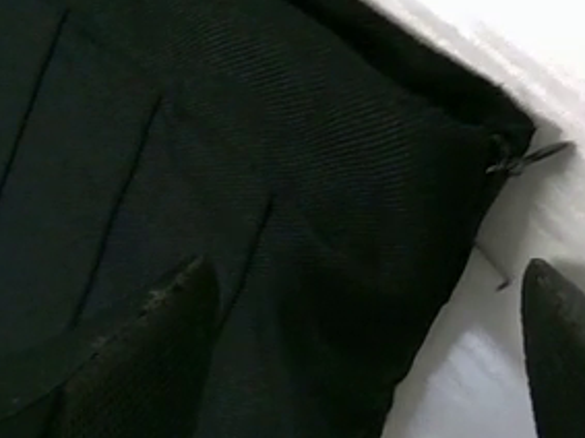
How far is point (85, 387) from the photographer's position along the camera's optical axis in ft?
0.301

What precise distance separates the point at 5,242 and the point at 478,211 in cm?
14.7

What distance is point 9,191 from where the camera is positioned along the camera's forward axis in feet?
0.762

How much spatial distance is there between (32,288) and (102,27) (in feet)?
0.248

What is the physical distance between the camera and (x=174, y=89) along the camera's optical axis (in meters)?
0.186

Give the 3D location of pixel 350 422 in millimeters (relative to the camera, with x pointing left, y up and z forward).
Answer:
(-12, -41, 168)

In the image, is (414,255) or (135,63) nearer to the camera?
(414,255)

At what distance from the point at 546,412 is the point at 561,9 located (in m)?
0.068

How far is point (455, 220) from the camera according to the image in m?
0.140

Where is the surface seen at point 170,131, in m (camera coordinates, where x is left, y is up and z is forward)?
(0.027, 0.020, 0.191)

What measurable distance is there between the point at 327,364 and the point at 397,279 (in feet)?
0.087

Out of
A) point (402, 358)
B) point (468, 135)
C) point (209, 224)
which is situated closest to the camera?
point (468, 135)

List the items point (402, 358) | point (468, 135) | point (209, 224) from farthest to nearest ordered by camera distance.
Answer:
1. point (209, 224)
2. point (402, 358)
3. point (468, 135)

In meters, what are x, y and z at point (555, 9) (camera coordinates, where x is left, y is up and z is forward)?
(-0.046, 0.037, 0.135)

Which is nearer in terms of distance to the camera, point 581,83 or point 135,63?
point 581,83

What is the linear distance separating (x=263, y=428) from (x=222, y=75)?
76 millimetres

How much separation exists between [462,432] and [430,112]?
2.64 inches

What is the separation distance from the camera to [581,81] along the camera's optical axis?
13.4cm

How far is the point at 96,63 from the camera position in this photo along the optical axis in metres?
0.204

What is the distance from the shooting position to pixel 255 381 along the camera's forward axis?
0.179 m

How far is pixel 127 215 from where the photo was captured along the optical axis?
206 mm

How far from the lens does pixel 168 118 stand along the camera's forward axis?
0.190m

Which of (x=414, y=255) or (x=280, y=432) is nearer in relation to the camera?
(x=414, y=255)
